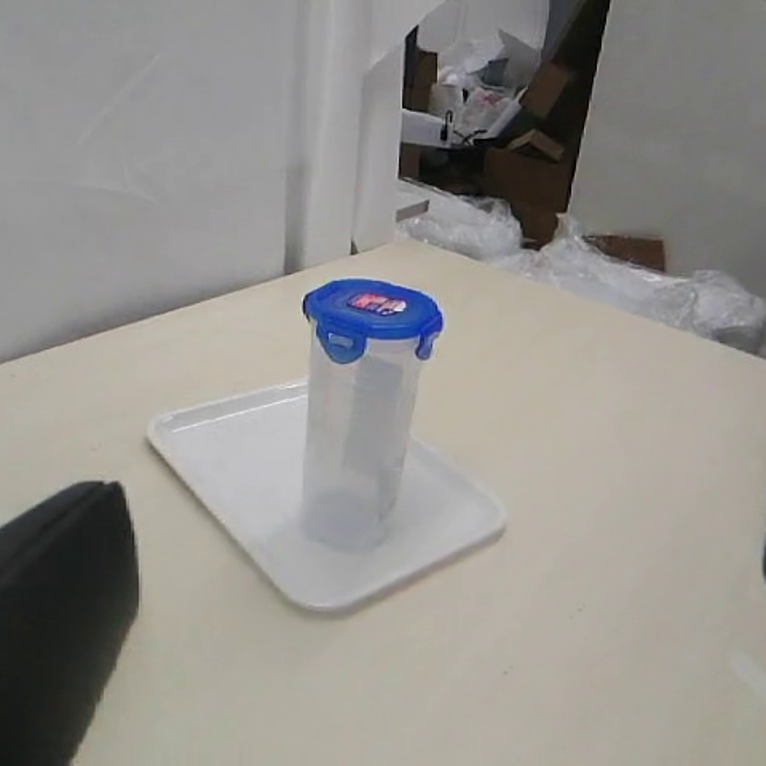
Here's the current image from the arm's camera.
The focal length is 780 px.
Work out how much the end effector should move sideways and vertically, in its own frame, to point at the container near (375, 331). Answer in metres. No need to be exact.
Left 0.04 metres, then down 0.09 metres
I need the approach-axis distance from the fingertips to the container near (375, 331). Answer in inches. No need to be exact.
14 inches
